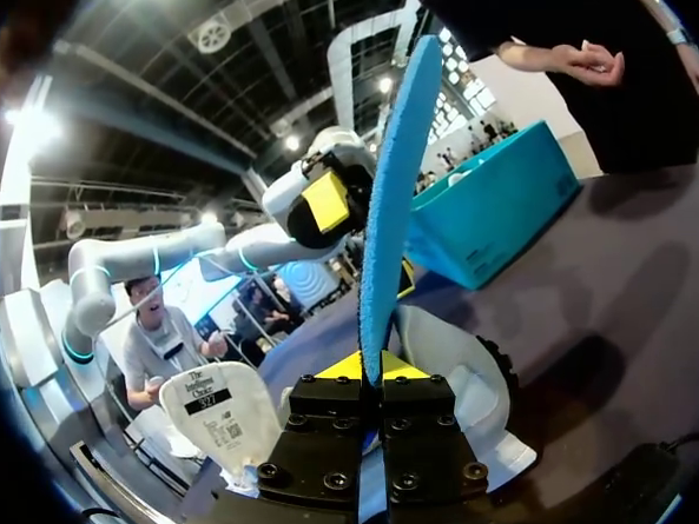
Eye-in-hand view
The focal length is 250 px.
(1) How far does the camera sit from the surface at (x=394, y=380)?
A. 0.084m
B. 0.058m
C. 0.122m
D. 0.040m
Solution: A.
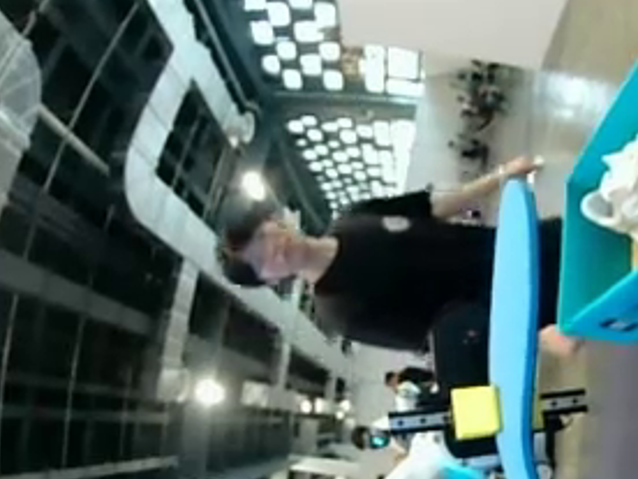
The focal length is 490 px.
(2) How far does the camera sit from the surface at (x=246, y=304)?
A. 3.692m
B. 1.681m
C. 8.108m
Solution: C.
